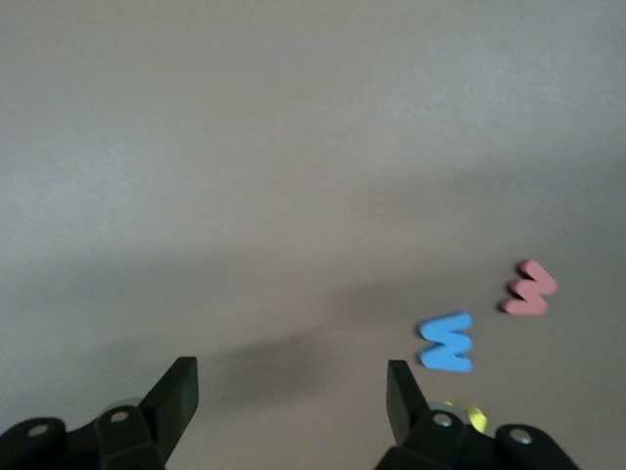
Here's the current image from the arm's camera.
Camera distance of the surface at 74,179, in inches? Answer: 9 inches
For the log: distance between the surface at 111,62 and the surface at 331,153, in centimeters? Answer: 14 centimeters
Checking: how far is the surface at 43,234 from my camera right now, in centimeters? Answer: 23 centimeters
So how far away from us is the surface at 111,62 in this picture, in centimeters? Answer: 22 centimeters
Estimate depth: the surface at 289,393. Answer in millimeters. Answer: 252 millimeters
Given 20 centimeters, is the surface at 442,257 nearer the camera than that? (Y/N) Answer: N
